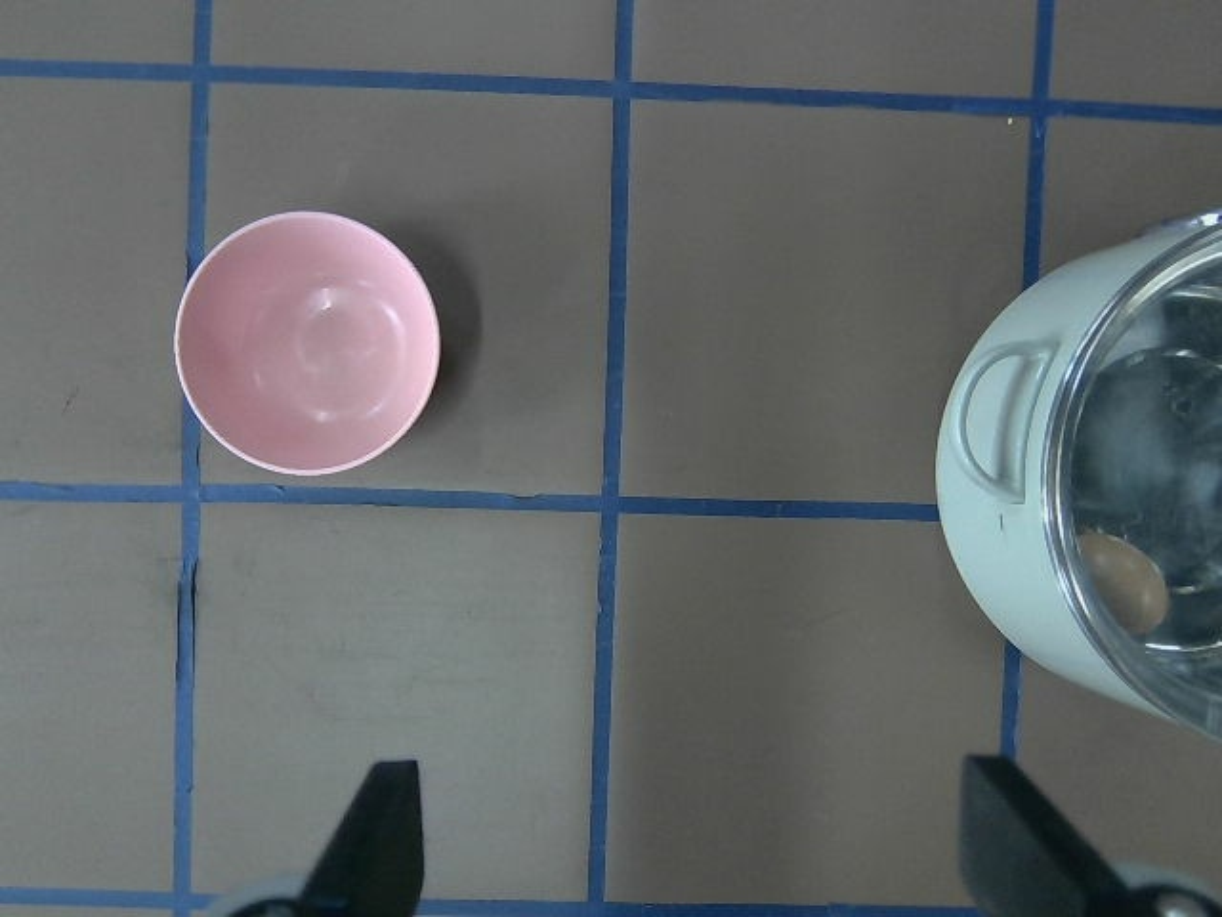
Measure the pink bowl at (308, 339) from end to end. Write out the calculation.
Real size ≈ 13.2 cm
Opposite edges: (174, 343), (438, 343)
Size in pixels = 438 - 174 = 264 px
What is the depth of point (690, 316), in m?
0.512
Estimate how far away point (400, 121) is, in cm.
50.5
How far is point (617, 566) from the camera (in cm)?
51.4
